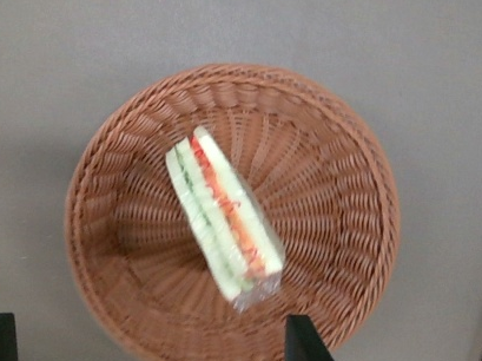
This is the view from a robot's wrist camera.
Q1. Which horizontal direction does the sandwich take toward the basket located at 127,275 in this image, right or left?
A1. left

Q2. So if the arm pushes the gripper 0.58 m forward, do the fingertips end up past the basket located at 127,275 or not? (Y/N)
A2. Y

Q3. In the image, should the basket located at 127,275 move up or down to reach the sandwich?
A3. up

